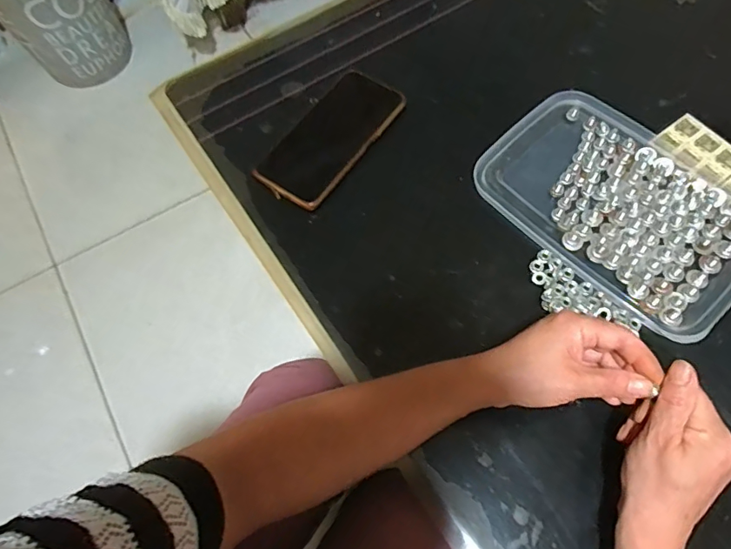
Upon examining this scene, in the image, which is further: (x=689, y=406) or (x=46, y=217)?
(x=46, y=217)

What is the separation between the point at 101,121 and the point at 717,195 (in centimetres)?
107.8

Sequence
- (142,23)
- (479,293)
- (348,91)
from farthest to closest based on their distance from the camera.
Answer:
(142,23)
(348,91)
(479,293)

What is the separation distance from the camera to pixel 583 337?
321 mm

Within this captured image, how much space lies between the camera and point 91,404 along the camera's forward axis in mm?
803

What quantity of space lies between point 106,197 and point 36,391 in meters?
0.380

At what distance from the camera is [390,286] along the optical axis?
1.369ft

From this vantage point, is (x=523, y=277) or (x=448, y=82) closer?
(x=523, y=277)

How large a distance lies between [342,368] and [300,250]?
114 millimetres

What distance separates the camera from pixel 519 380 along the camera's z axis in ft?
1.047

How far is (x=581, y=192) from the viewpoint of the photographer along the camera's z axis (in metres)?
0.437

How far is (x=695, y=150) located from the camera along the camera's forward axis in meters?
0.460

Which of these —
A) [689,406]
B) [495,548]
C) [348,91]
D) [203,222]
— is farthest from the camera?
[203,222]

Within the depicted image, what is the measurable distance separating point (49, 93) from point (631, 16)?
1.052 m

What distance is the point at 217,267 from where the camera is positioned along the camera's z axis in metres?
0.906

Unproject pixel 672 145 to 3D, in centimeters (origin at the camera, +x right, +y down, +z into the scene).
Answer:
(30.0, -12.5, 46.3)

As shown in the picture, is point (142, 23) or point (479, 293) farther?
point (142, 23)

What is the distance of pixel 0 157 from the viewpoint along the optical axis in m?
0.984

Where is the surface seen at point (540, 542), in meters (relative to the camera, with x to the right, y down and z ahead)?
(0.125, 0.191, 0.334)

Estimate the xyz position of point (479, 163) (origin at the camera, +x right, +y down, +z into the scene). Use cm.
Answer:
(11.0, -10.6, 46.1)

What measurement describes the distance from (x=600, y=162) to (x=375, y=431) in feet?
1.065

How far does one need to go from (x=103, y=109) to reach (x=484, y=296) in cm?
96.4

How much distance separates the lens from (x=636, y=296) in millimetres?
393
